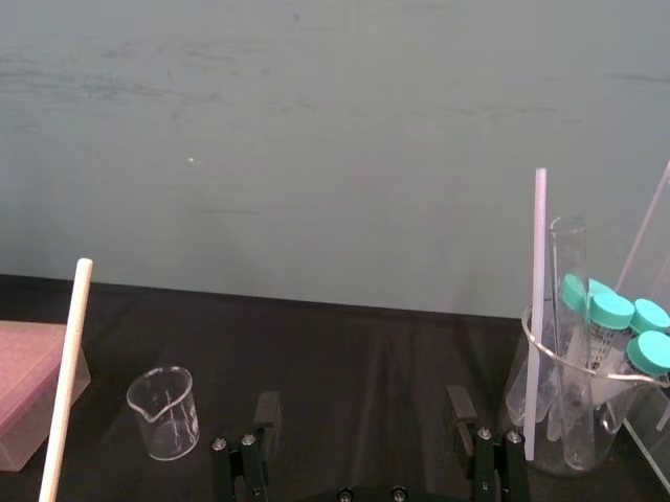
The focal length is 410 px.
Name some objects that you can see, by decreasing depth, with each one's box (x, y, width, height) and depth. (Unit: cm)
1. pink plastic box: [0, 321, 90, 150], 28.0 cm
2. small glass beaker: [127, 367, 73, 94], 27.9 cm
3. small glass beaker: [498, 309, 172, 167], 23.8 cm

